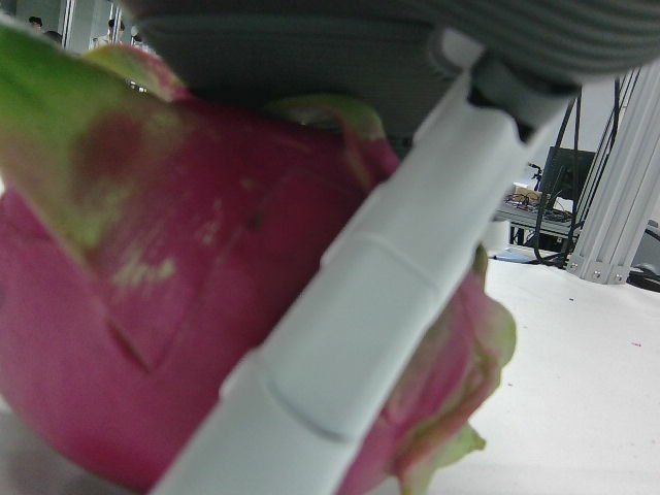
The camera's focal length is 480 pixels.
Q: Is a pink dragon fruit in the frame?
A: yes
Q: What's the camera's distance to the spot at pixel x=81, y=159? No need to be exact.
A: The depth is 8cm.
